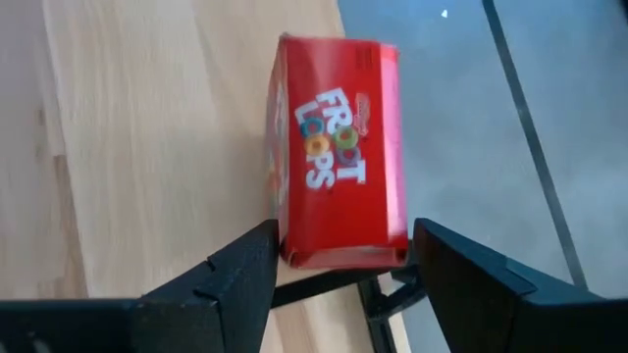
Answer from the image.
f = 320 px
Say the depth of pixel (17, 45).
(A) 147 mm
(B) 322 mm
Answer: (B) 322 mm
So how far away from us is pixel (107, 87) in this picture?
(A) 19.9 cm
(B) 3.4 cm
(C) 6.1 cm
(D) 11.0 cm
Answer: (A) 19.9 cm
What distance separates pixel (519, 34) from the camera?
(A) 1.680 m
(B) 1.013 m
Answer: (A) 1.680 m
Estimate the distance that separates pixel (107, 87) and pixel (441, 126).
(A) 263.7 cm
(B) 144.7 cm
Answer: (B) 144.7 cm
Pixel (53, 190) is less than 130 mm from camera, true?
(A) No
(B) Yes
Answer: (A) No
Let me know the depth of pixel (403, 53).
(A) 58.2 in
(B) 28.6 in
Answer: (A) 58.2 in
